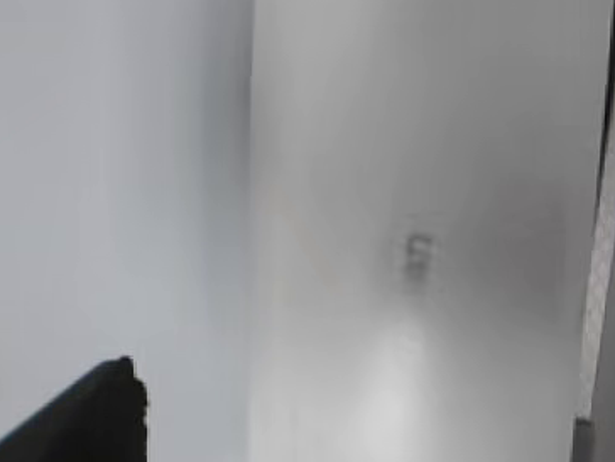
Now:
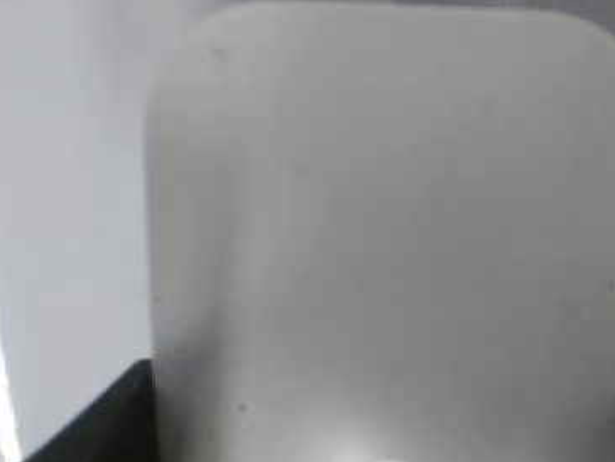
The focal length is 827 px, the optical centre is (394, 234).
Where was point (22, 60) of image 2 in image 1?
out of view
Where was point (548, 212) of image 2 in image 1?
out of view
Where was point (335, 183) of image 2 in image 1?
out of view
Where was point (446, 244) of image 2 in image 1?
out of view
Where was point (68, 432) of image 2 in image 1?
on the gripper
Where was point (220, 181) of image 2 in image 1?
out of view
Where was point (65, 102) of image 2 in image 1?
out of view
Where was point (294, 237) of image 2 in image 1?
out of view
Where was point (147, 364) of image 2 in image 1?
on the gripper
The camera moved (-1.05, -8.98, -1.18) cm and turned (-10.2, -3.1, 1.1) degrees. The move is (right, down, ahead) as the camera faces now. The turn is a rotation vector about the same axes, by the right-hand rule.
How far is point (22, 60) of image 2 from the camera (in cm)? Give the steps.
In image 1: out of view, so can't triangulate
Estimated depth ≈ 16.2 cm
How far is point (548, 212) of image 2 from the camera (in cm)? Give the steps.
In image 1: out of view, so can't triangulate
Estimated depth ≈ 10.5 cm
